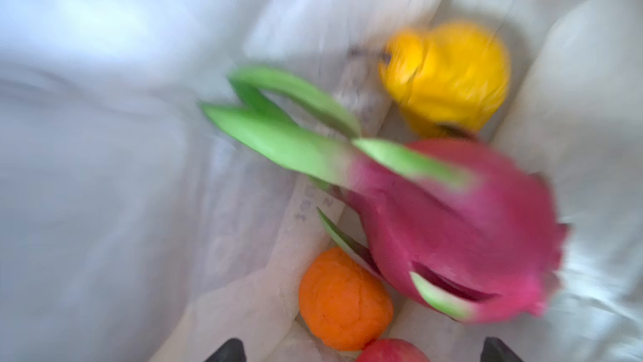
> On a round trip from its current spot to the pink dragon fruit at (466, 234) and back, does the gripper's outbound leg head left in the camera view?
No
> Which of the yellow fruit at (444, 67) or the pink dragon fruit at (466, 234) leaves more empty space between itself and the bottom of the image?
The yellow fruit
